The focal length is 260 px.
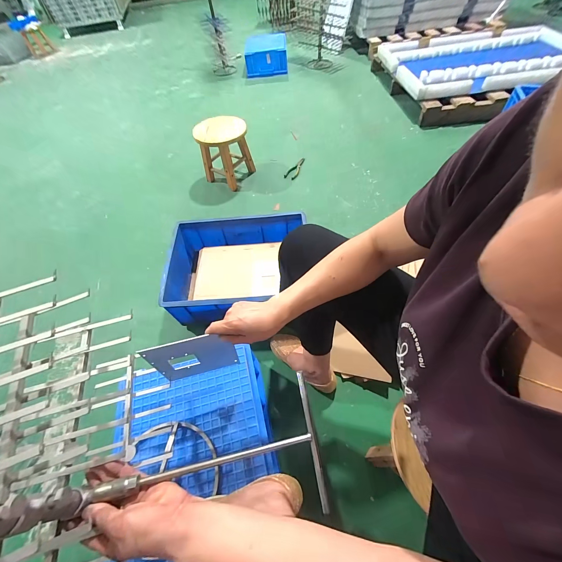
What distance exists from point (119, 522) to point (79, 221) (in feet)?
5.12

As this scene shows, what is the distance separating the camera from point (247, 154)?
55.76 inches

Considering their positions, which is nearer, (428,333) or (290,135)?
(428,333)

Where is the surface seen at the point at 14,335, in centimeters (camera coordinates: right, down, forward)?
(-36.1, 7.4, 35.2)

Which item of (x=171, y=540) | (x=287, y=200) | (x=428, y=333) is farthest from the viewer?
(x=287, y=200)

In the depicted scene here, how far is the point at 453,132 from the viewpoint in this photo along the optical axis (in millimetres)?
1615

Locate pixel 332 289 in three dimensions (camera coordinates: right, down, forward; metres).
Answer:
(0.088, 0.014, 0.447)

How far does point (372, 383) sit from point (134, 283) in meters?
1.01

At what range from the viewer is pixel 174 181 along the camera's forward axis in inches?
66.51

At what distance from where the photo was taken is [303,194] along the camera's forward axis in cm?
145.6

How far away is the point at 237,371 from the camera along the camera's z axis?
2.225 ft

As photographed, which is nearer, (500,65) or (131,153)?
(131,153)

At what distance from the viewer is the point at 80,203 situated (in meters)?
1.41

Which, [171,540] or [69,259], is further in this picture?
[69,259]

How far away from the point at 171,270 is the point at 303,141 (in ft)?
4.16

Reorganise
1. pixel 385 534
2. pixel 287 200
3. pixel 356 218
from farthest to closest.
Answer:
pixel 287 200 → pixel 356 218 → pixel 385 534

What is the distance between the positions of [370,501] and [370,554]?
1.637 ft

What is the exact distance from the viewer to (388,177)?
1.41 m

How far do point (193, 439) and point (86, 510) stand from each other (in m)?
0.31

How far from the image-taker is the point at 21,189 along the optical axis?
1.67m

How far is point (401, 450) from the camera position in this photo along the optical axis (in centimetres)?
49.0

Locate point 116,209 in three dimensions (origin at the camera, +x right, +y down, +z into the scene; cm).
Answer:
(-95.3, -41.4, 150.3)

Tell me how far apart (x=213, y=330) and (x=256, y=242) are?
0.66m
